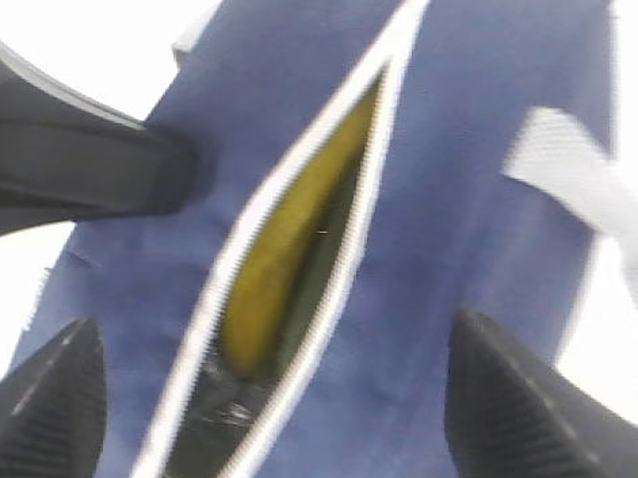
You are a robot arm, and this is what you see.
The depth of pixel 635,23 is 14.0 inches.
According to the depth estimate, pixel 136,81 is 18.8 inches from the camera.
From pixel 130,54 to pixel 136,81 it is 0.9 inches.
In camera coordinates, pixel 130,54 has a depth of 19.1 inches.
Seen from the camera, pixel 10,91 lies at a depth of 6.3 inches.
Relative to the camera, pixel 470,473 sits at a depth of 4.4 inches.
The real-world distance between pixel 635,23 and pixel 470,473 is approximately 12.6 inches.
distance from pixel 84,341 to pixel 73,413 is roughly 0.4 inches
